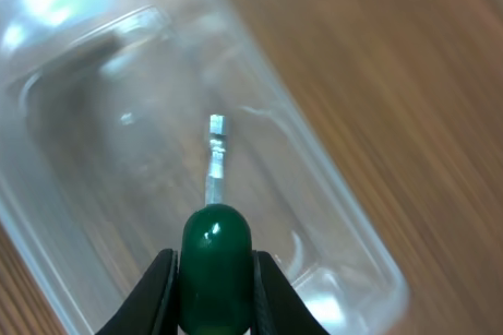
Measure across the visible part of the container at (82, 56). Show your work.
Actual size ≈ 27.3 cm
Edge pixels: (19, 251), (284, 90)
Size in the image = √((284 - 19)² + (251 - 90)²) = 310 px
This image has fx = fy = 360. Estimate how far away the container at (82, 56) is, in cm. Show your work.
Depth = focal length · actual size / size in the image = 360 · 27.3 / 310 = 31.7 cm
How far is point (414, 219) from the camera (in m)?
0.339
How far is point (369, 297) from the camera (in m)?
0.319
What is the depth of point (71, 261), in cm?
29.2
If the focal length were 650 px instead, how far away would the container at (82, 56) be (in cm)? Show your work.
Depth = focal length · actual size / size in the image = 650 · 27.3 / 310 = 57.2 cm
